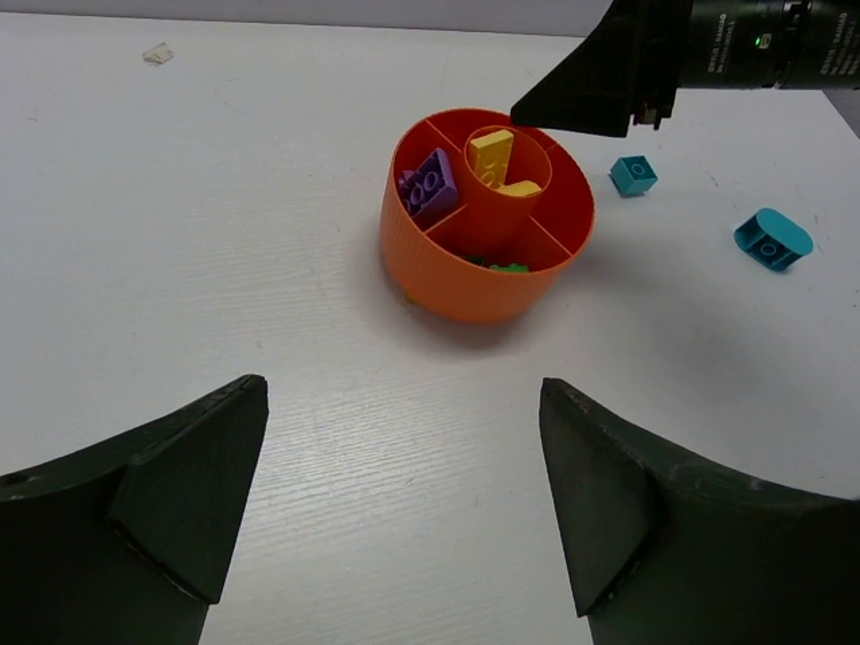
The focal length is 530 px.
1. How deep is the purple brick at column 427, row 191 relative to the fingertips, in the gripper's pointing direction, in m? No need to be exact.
0.22 m
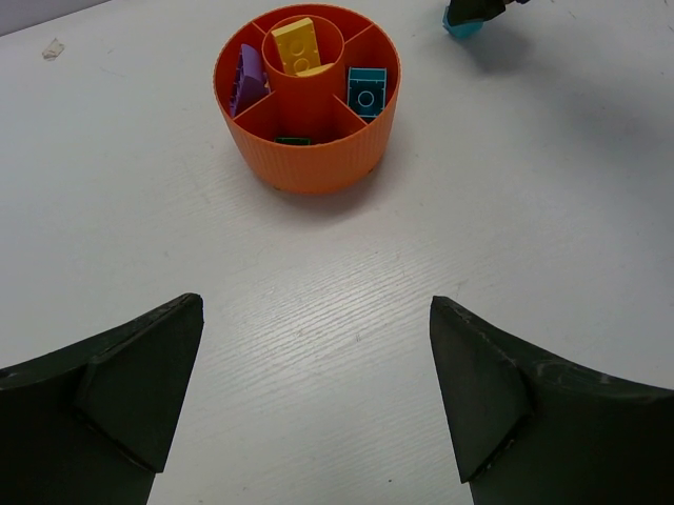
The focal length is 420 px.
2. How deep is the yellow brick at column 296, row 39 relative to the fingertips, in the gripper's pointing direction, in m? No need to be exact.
0.25 m
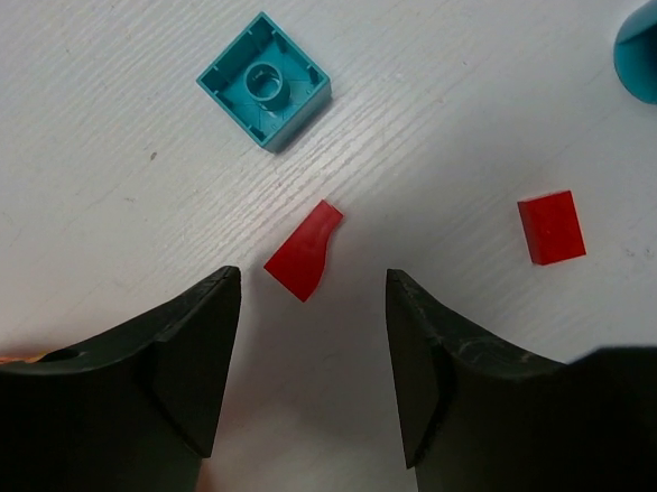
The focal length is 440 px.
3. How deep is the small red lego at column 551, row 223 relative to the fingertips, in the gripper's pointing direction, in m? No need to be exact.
0.02 m
